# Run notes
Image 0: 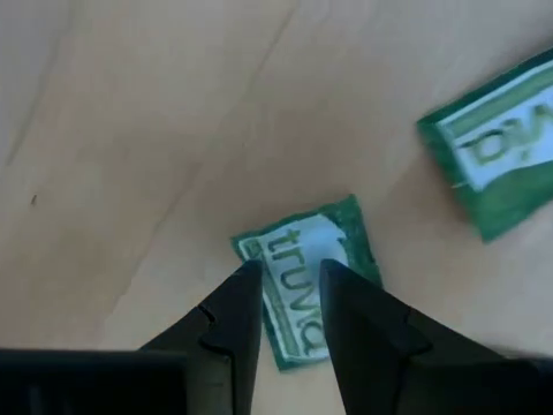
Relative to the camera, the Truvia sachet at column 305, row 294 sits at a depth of 123 mm.
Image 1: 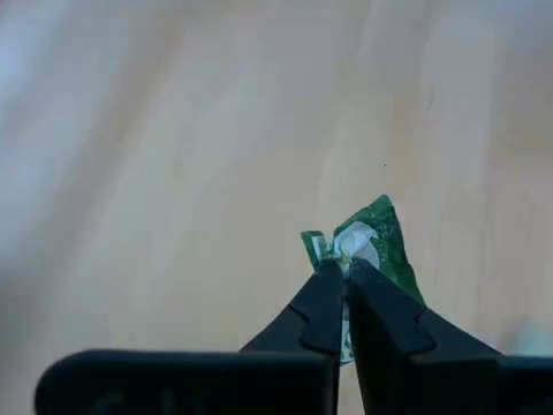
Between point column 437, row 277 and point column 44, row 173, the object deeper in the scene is point column 44, row 173.
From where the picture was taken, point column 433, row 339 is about 60 mm away.
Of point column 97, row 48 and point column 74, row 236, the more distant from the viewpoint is point column 97, row 48.
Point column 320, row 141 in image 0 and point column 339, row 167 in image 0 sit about 10 mm from each other.
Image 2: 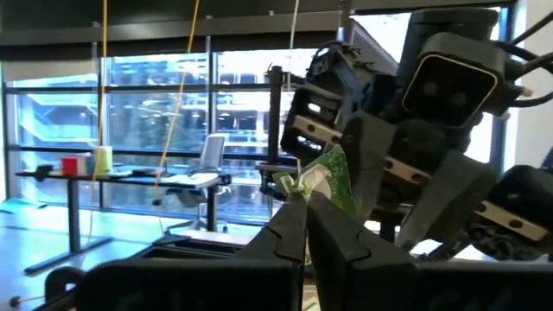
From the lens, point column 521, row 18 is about 2307 mm away.
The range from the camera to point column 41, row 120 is 3772 mm.
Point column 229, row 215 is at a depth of 3315 mm.
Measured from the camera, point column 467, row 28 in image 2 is 187 mm away.
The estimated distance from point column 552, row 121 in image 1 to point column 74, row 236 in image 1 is 318 mm.
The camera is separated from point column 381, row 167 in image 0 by 112 mm.
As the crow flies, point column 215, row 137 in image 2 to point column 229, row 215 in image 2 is 937 mm.
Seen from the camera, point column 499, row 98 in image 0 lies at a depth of 107 mm.
